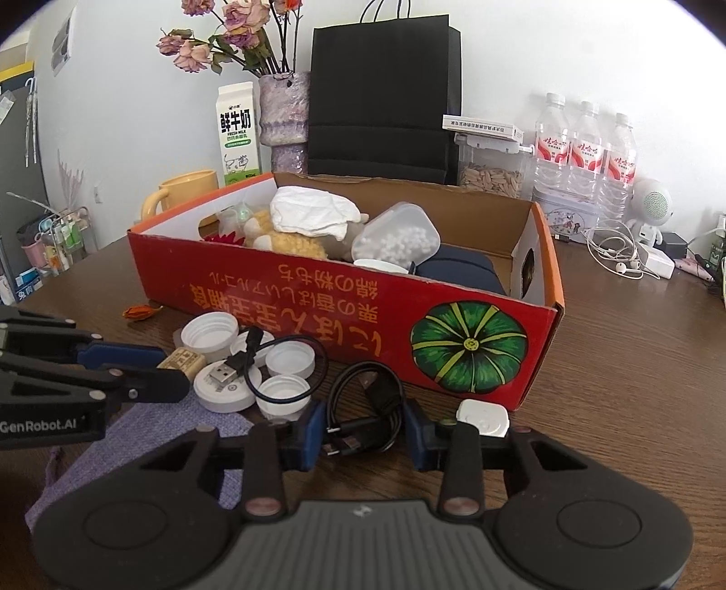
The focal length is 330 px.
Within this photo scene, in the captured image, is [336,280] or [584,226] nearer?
[336,280]

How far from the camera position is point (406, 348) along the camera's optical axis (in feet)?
0.582

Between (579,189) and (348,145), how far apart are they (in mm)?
395

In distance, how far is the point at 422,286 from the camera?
0.151 m

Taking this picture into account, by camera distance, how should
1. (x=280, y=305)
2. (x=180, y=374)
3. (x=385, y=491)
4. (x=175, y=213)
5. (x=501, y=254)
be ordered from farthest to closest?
(x=501, y=254) → (x=175, y=213) → (x=280, y=305) → (x=180, y=374) → (x=385, y=491)

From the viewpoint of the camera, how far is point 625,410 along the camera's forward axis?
168mm

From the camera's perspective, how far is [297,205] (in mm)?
271

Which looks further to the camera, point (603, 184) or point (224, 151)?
point (224, 151)

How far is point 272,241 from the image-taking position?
238 mm

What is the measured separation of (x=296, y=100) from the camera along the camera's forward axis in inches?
19.74

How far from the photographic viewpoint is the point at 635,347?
22.0 centimetres

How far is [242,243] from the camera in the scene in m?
0.296

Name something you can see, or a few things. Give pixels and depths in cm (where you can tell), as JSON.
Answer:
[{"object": "coiled black cable", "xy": [363, 408]}, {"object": "white adapter", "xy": [483, 417], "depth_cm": 15.7}]

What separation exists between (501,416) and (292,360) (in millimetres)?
121

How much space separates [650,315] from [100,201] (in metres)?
1.898

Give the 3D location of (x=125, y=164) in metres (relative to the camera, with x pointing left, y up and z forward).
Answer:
(0.924, 0.636, 0.951)

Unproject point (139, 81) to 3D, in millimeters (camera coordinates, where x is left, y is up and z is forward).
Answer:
(759, 836, 716)

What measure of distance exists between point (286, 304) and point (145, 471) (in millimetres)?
144
